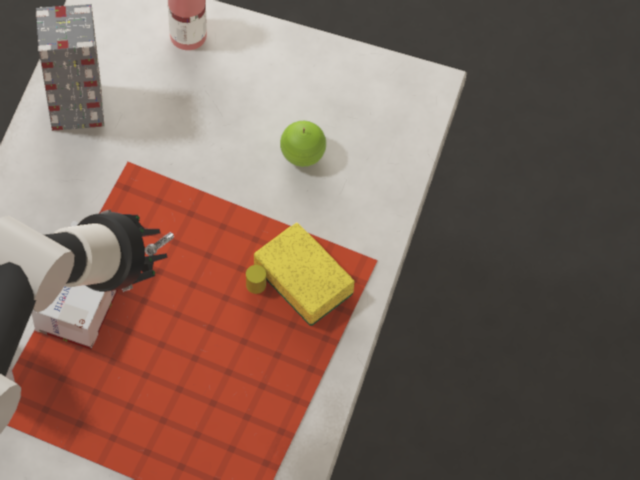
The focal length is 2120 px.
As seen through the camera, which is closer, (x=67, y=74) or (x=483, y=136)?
(x=67, y=74)

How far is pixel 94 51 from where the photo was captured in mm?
2584

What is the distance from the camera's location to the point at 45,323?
2568 millimetres

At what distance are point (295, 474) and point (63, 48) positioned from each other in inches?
23.05

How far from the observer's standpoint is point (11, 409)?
6.757 ft

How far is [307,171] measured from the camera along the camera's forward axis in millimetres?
2719

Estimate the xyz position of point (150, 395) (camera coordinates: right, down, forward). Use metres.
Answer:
(-0.205, 0.188, 2.564)

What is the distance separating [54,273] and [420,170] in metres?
0.718

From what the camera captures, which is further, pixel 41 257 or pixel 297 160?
pixel 297 160

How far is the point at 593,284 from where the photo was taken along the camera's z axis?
3.606m

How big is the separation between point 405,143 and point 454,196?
946mm

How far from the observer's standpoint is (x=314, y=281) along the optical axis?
2.604m

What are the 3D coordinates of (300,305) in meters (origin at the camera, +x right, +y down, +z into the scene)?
(-0.024, 0.080, 2.593)

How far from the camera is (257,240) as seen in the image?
2667 millimetres

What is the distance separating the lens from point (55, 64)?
2599 mm

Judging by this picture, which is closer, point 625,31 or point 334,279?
point 334,279

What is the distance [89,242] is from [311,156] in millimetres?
540
